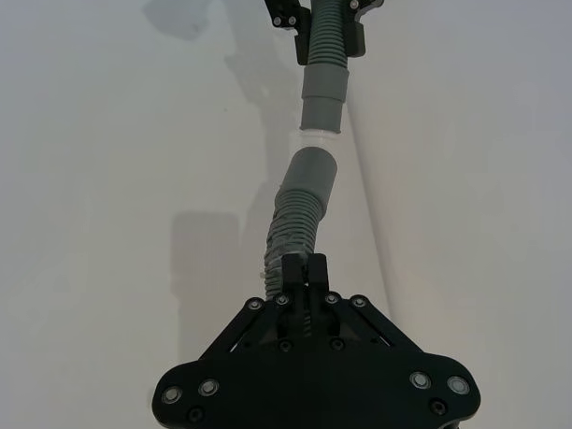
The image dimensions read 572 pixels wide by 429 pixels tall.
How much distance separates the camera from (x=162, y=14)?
0.36 metres

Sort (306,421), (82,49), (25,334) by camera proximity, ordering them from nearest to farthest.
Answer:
(306,421)
(25,334)
(82,49)

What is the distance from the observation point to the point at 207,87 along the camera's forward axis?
13.69 inches

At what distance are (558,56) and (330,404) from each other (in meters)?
0.42

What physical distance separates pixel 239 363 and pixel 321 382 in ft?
0.08

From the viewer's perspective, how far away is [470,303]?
364 mm

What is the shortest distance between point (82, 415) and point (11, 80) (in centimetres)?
24.4

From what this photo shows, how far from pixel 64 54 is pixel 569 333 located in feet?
1.63

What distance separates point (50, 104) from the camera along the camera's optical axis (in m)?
0.28

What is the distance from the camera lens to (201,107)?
0.34 metres

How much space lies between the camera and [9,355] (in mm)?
211

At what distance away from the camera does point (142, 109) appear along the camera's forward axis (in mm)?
308

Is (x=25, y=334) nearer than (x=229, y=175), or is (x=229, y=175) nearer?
(x=25, y=334)

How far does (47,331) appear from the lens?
0.732 feet

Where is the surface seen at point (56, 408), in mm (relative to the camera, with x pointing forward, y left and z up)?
(210, 133, -113)

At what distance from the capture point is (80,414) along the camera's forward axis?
21.4 centimetres

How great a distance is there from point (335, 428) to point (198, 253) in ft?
0.68

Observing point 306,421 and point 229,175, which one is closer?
point 306,421

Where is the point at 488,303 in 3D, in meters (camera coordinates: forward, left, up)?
(0.356, -0.198, -0.087)

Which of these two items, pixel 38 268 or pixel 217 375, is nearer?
pixel 217 375

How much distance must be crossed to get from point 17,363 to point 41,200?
104 mm

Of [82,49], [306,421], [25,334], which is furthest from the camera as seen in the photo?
[82,49]

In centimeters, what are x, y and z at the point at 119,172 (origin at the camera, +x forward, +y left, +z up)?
(27.8, 12.6, 3.2)
